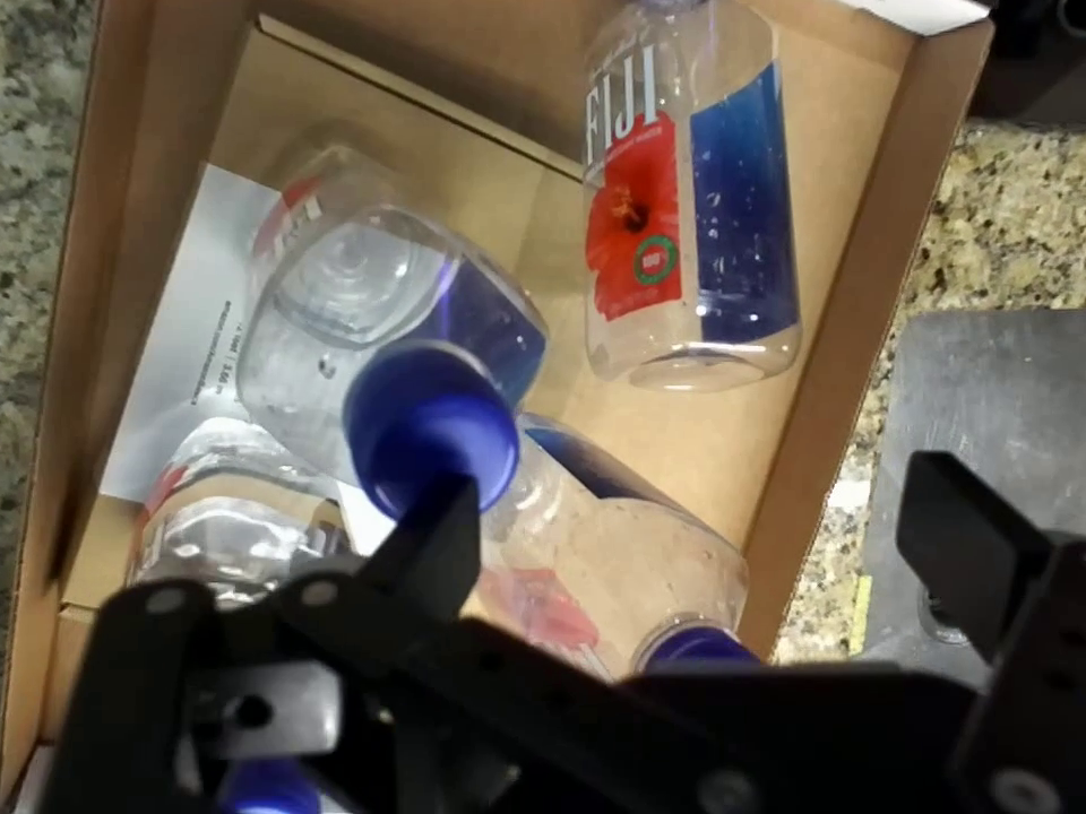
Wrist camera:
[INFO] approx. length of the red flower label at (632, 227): 2.4 inches.
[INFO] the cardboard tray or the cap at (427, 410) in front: The cap.
